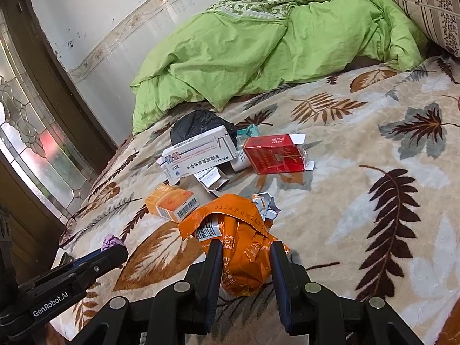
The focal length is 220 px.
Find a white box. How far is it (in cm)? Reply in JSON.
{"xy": [210, 148], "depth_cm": 30.6}
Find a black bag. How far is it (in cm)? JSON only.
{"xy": [198, 121], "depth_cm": 32.7}
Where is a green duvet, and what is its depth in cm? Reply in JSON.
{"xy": [266, 36], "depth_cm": 50.3}
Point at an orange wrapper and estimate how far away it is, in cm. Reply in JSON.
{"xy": [245, 237], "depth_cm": 11.8}
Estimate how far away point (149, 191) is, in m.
0.414
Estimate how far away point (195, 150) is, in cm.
30.9
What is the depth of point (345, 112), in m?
0.341
